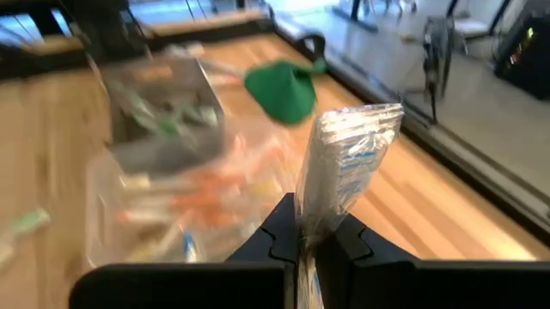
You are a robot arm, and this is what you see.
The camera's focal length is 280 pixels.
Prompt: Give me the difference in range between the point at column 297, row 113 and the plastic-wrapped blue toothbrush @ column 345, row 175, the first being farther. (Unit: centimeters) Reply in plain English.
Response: The point at column 297, row 113 is farther from the camera than the plastic-wrapped blue toothbrush @ column 345, row 175 by 39.4 cm.

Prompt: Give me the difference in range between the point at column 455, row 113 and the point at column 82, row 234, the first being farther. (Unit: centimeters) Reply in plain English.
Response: The point at column 455, row 113 is farther from the camera than the point at column 82, row 234 by 176.4 cm.

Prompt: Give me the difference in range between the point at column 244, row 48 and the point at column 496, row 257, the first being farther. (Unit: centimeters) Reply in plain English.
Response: The point at column 244, row 48 is farther from the camera than the point at column 496, row 257 by 34.8 cm.

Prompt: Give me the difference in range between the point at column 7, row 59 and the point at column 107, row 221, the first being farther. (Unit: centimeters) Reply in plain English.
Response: The point at column 7, row 59 is farther from the camera than the point at column 107, row 221 by 24.2 cm.

